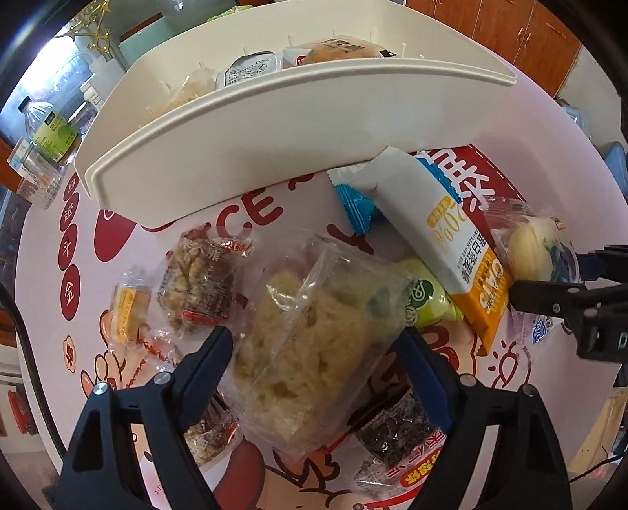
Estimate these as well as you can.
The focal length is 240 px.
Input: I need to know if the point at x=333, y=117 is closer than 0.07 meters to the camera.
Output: Nope
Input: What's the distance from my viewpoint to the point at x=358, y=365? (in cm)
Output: 9.8 centimeters
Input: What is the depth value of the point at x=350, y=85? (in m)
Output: 0.092 meters
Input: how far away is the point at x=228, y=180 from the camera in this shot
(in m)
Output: 0.141 meters
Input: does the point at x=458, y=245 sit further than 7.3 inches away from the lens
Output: Nope
